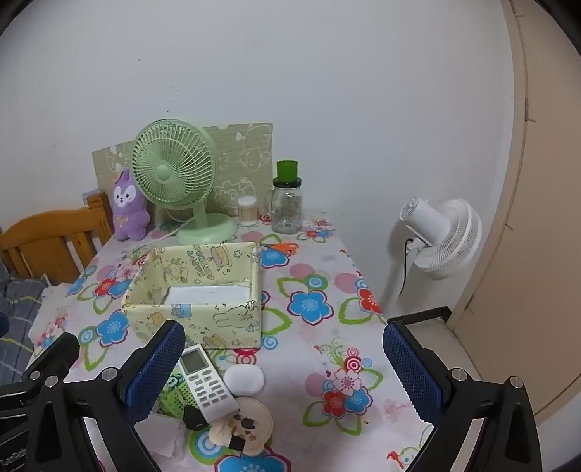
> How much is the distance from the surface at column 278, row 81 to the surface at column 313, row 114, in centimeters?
14.1cm
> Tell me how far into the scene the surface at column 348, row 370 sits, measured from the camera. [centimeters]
29.1cm
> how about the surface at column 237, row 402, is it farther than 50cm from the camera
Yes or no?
No
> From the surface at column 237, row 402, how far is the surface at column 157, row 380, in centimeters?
22.8cm
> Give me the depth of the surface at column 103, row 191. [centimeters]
61.1cm
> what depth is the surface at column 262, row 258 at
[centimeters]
53.3cm
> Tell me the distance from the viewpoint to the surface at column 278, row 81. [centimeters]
56.6cm
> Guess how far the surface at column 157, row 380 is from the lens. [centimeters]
7.0cm
